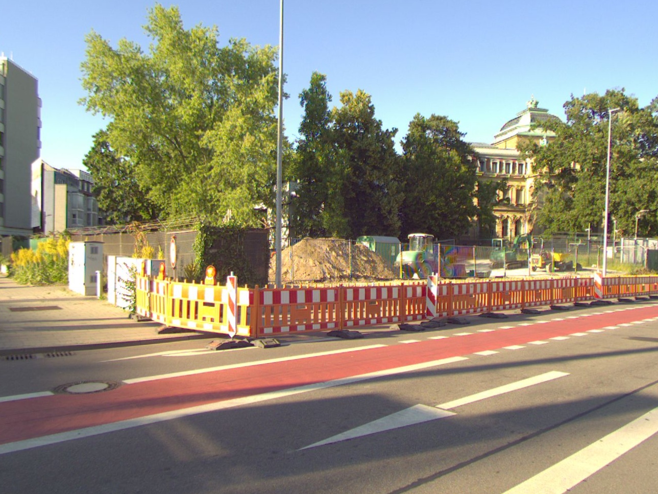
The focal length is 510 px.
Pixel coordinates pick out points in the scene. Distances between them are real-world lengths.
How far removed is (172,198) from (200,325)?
36.7 m

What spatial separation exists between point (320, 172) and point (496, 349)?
39659 mm

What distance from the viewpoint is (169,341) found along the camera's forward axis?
9.74 m

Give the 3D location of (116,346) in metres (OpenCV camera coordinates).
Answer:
(-4.00, 1.78, 9.25)

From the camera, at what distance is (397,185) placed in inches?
2070

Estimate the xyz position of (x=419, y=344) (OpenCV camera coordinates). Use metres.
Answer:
(1.69, 1.77, 9.61)

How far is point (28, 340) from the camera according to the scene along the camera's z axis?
8825 mm

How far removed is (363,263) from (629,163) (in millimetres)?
53375

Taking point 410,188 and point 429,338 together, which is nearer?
point 429,338

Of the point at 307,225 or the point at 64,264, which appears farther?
the point at 307,225

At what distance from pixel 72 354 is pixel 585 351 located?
873 centimetres

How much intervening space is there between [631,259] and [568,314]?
34954 mm

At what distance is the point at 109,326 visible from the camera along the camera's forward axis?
10708mm

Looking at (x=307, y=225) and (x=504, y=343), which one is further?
(x=307, y=225)

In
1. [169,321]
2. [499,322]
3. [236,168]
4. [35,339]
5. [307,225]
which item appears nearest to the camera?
[35,339]

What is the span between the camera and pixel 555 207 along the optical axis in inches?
3030

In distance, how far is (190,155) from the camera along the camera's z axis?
41509 mm

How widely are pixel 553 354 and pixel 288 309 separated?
767 cm

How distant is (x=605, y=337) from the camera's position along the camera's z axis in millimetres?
10705

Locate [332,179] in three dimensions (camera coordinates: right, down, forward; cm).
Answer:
(27, -587, 4605)

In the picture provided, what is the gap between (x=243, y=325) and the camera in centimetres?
1147

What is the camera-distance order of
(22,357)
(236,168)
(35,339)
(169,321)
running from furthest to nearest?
(236,168) → (169,321) → (35,339) → (22,357)

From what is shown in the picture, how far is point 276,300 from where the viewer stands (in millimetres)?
10104
